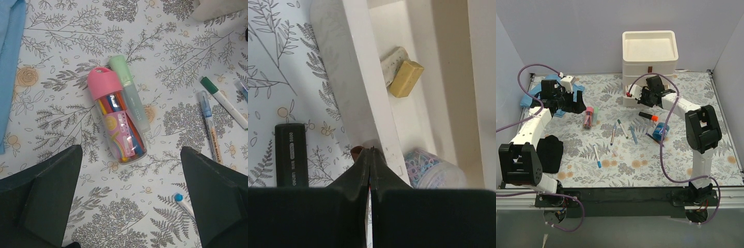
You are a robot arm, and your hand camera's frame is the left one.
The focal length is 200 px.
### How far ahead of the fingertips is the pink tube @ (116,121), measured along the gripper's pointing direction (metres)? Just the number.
0.090

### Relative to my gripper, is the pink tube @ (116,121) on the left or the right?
left

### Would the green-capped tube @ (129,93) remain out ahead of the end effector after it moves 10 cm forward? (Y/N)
Y

